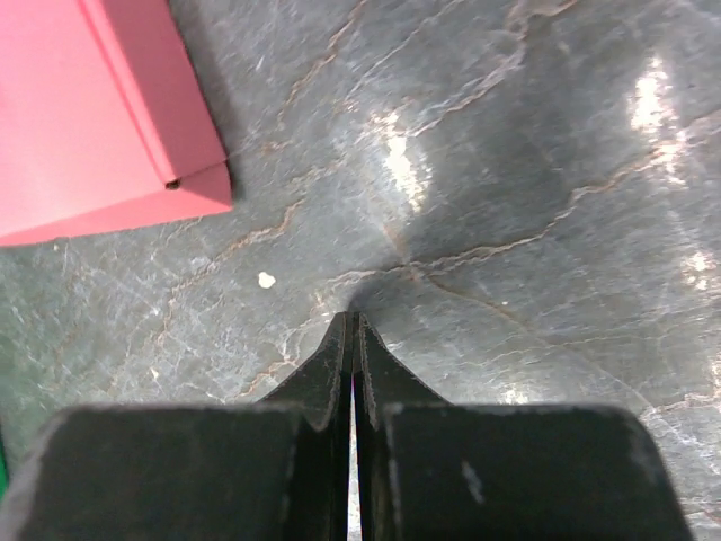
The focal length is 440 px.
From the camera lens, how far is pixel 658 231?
0.346 feet

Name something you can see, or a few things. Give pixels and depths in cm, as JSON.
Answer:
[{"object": "paper box", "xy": [79, 124], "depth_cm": 12.2}]

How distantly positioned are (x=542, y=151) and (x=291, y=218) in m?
0.077

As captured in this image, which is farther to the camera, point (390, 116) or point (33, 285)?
point (33, 285)

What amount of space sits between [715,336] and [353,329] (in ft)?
0.311

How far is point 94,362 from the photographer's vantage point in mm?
232

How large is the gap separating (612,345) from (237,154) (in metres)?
0.126

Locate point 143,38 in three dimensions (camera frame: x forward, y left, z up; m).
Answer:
(0.115, 0.057, 0.061)

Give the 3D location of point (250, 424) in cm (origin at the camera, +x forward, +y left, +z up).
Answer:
(3.3, 0.8, -1.2)

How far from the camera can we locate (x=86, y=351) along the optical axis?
230 millimetres

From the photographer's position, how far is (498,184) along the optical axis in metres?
0.114

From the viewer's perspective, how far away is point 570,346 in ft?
0.418

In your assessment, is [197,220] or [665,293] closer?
[665,293]

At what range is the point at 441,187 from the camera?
12.1 cm

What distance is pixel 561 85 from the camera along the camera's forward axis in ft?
0.326

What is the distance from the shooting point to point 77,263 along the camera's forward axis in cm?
19.8

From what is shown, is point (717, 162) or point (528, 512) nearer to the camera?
point (528, 512)

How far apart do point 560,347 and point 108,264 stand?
0.592 feet
